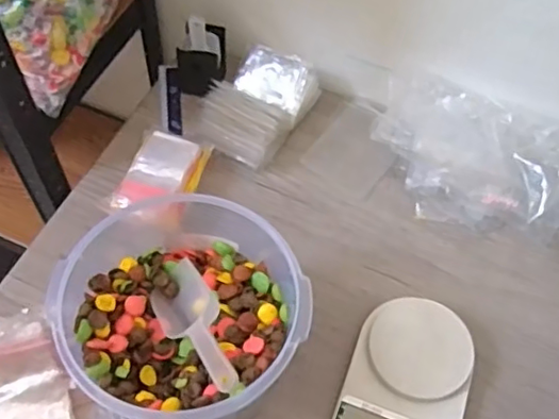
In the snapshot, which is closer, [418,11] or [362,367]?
[362,367]

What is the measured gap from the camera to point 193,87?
0.895 metres

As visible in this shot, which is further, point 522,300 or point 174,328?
point 522,300

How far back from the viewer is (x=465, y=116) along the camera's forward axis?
0.788m

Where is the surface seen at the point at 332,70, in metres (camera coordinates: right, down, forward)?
(0.075, -0.194, 0.901)

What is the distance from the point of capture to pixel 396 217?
0.799 metres

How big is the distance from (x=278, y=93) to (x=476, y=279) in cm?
35.0

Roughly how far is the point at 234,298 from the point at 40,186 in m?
0.355

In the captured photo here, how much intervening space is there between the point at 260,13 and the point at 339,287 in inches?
15.34

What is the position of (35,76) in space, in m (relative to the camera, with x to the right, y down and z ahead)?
(-0.279, -0.152, 0.742)

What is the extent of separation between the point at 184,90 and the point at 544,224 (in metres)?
0.505

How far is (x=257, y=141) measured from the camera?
799 mm

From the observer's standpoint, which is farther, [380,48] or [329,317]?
[380,48]

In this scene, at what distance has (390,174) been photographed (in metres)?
0.838

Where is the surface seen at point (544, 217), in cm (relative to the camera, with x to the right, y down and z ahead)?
(31.9, 1.0, 76.4)

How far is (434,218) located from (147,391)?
0.428 meters

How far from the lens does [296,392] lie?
690 millimetres

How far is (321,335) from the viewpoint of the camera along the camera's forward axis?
735 mm

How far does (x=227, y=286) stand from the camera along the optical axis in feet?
2.023

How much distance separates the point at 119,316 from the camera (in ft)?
1.914

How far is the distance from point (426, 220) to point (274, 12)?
0.344 m

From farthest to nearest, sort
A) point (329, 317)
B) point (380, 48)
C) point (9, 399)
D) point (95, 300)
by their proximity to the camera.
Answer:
point (380, 48) > point (329, 317) > point (9, 399) > point (95, 300)

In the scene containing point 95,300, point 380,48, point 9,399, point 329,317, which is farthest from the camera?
point 380,48
